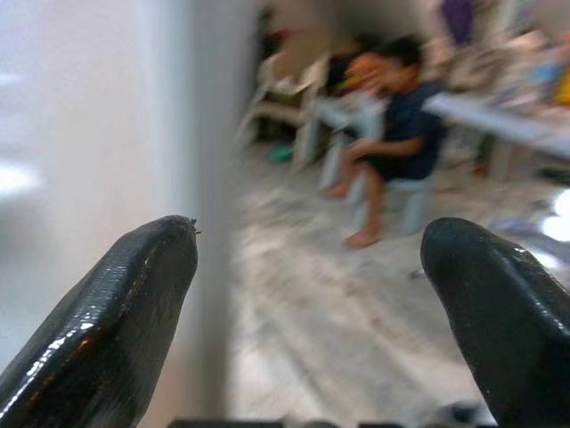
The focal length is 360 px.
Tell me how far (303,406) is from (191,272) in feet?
3.341

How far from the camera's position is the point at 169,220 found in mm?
85

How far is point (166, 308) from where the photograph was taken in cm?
7.9

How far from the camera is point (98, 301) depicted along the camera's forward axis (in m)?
0.060

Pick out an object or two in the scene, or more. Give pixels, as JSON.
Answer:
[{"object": "seated person", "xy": [392, 143]}]

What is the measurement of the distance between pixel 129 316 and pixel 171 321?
24 millimetres

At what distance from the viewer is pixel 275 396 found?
99.3cm

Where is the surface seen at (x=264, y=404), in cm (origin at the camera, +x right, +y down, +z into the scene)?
(-6.5, 50.9, 97.7)

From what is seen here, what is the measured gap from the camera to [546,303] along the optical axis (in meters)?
0.063

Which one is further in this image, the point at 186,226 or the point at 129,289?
the point at 186,226

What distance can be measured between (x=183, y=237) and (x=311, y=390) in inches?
41.09

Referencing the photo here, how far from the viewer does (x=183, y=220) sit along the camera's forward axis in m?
0.090

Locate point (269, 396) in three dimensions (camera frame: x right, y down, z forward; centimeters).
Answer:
(-5.3, 49.5, 99.1)

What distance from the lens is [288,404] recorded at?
3.221 feet

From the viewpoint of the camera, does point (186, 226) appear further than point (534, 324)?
Yes

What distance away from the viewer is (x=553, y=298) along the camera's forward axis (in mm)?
63
